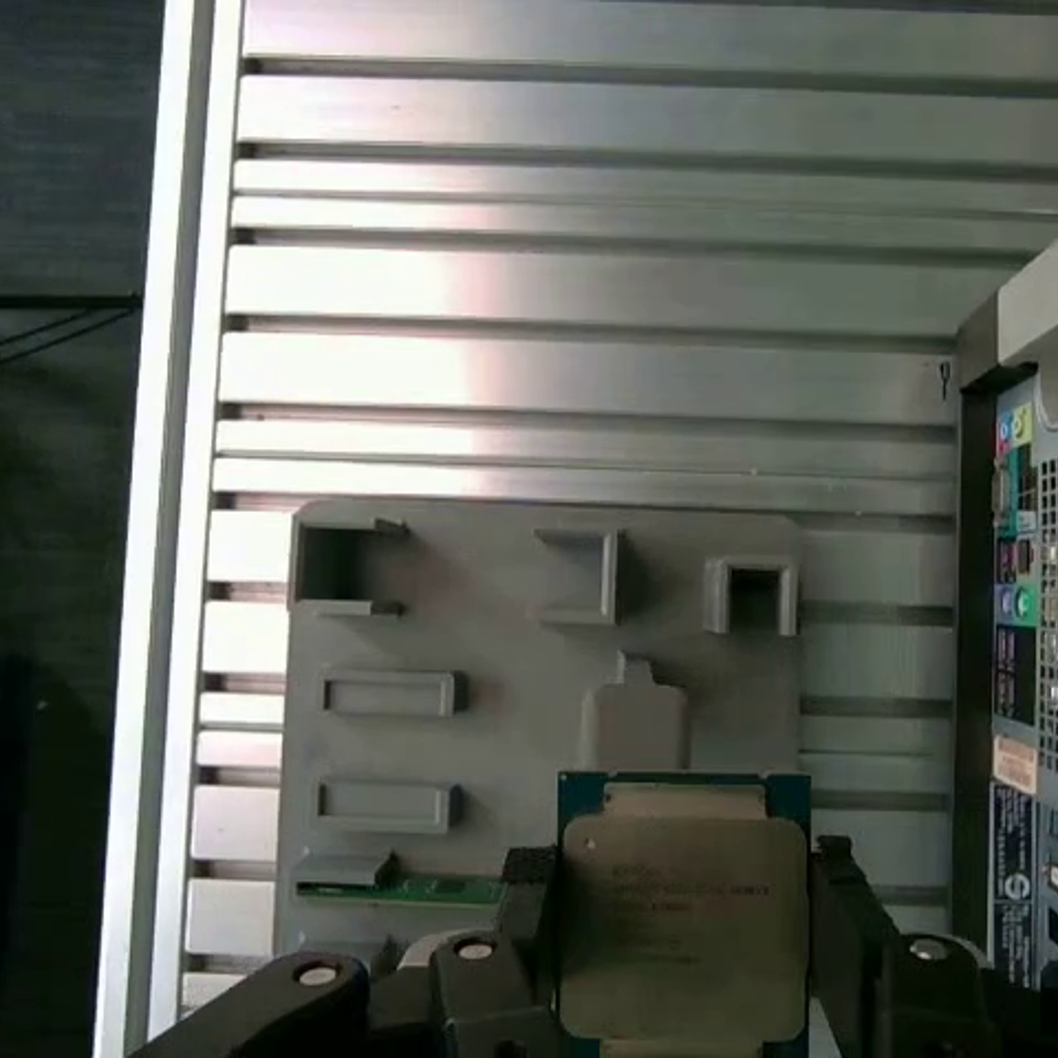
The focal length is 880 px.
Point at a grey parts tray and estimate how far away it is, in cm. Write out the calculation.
Location: (481, 649)
Endpoints: (285, 722), (796, 740)
Apparent span = √((796 − 285)² + (740 − 722)²) = 511 px
Physical span ≈ 21.2 cm
Distance = focal length × physical span ÷ apparent span = 880 × 21.2 ÷ 511 = 36.5 cm
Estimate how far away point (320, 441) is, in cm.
37.8
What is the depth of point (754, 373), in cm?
37.7
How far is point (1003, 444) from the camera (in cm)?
34.6
